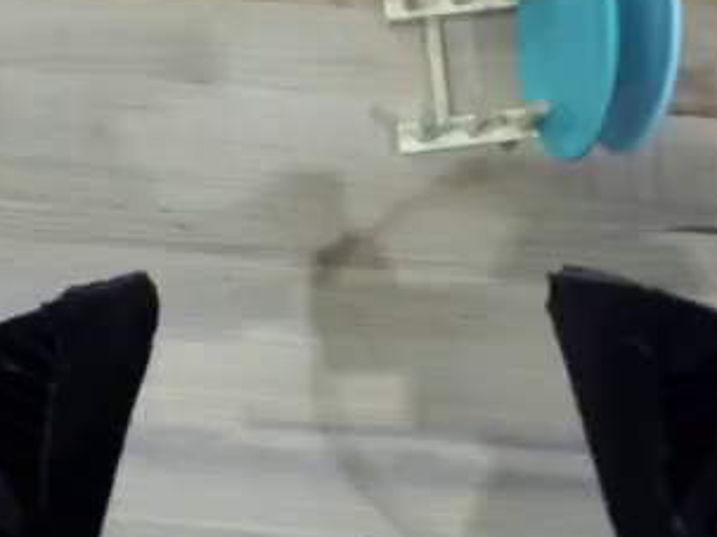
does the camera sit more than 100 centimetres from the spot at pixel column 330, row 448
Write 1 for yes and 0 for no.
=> 0
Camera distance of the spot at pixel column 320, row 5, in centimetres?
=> Estimated at 45.2 centimetres.
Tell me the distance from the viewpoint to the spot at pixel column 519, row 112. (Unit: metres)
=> It's about 0.435 metres away.
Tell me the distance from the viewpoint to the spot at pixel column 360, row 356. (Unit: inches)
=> Approximately 18.1 inches.
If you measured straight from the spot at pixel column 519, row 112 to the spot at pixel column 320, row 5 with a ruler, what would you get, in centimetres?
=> I get 11.9 centimetres.
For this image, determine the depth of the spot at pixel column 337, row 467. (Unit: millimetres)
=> About 463 millimetres.
